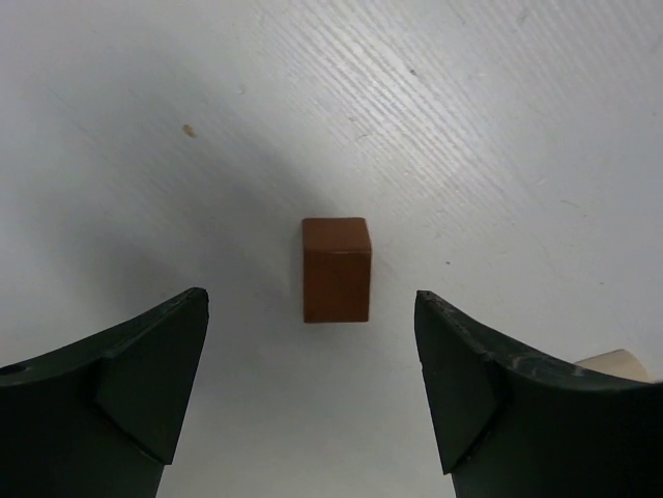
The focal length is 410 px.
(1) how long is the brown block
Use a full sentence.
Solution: A ruler laid along the brown block would read about 4.8 centimeters.
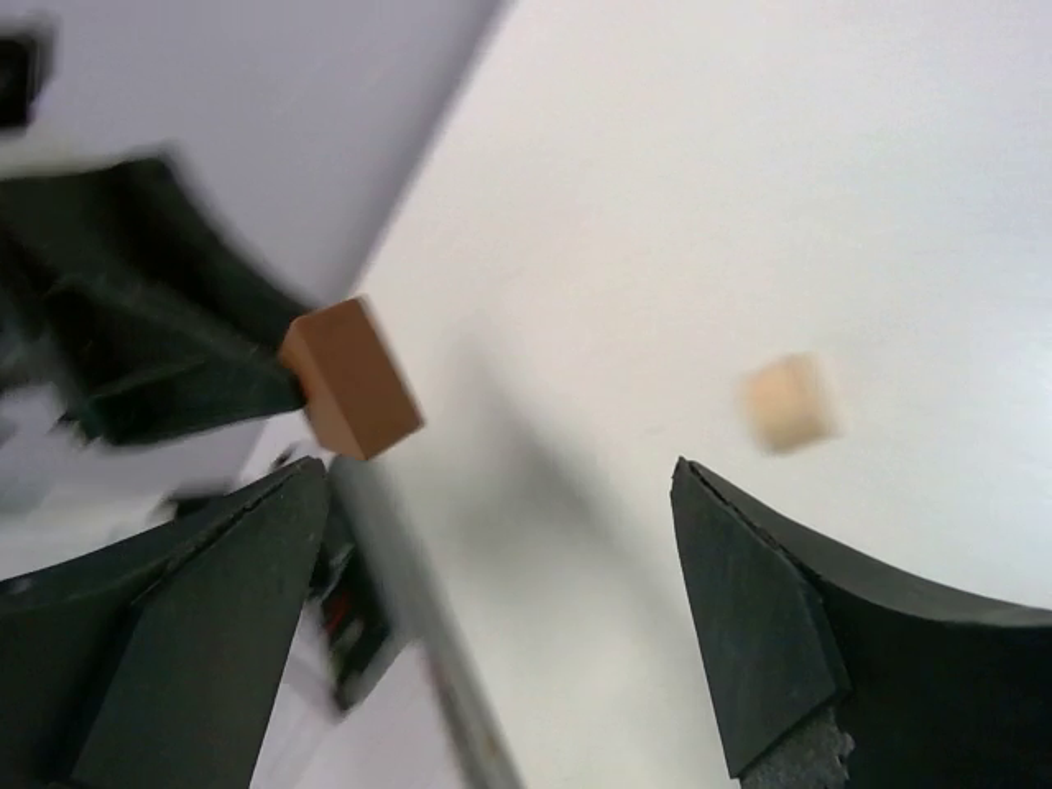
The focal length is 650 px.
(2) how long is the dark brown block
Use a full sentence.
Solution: A ruler laid along the dark brown block would read about 5.1 centimeters.
